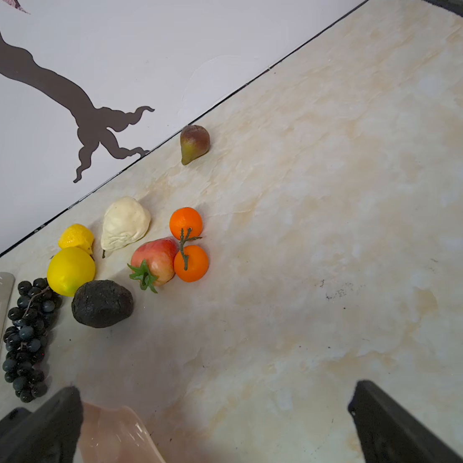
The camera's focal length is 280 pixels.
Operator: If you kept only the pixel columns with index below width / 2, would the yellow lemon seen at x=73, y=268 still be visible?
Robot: Yes.
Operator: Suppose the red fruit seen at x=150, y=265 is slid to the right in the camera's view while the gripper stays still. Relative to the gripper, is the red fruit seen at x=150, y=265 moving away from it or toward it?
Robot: Toward it.
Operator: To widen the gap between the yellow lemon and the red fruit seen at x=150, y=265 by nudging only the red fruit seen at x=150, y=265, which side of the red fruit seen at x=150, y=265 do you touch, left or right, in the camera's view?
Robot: Left.
